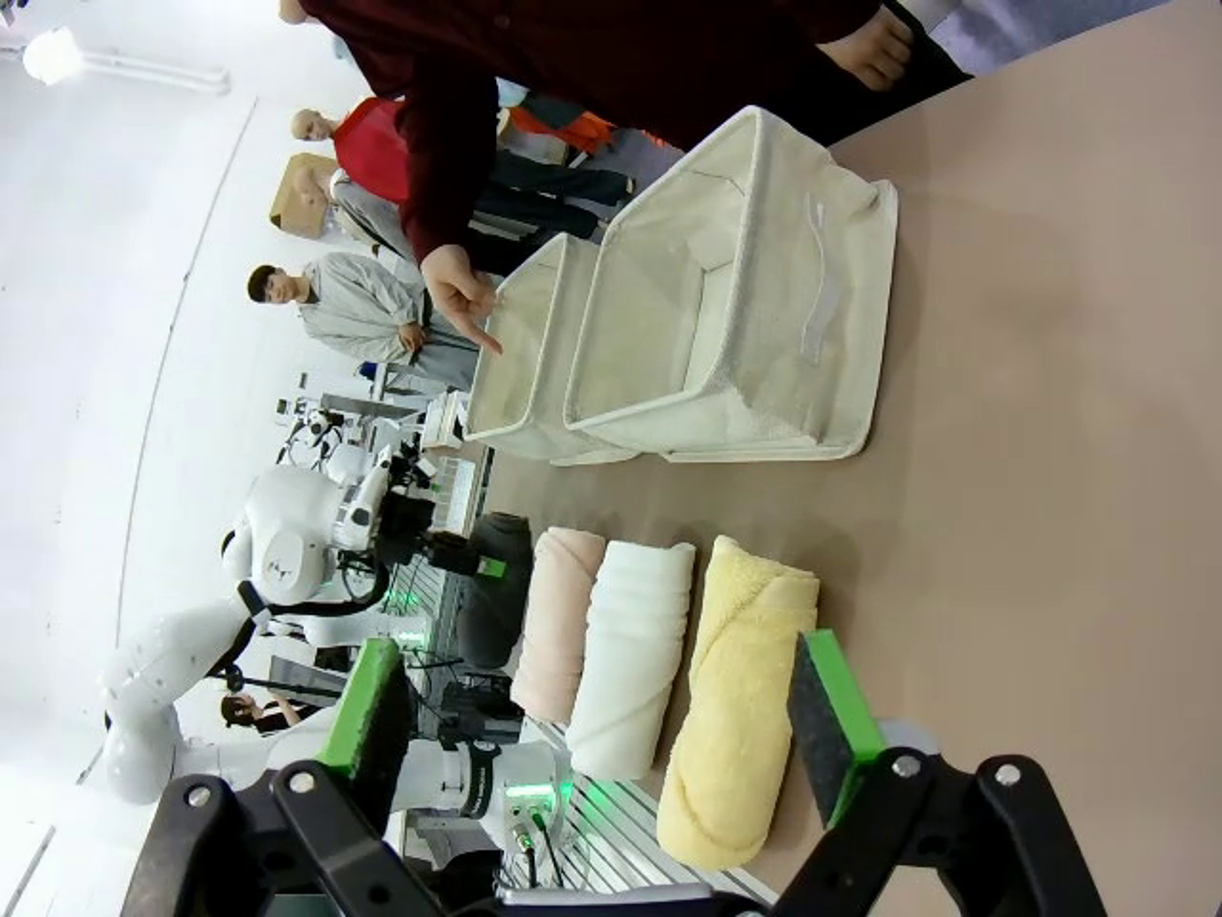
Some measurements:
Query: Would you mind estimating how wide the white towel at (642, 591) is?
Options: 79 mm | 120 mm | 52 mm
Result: 79 mm
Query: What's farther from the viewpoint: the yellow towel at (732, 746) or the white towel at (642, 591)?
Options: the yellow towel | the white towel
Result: the white towel
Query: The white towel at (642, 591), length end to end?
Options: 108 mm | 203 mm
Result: 203 mm
